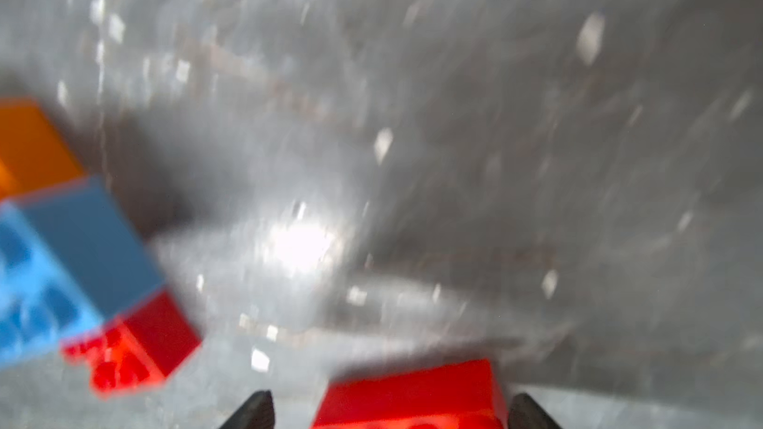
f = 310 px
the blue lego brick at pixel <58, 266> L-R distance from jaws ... 78 mm to the left
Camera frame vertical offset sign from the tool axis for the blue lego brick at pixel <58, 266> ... up
